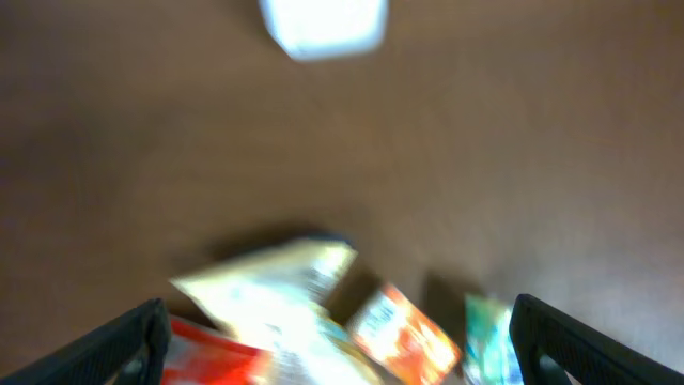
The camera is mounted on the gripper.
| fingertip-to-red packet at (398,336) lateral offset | right 1.6 in |
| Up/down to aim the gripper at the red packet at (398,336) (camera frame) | down |
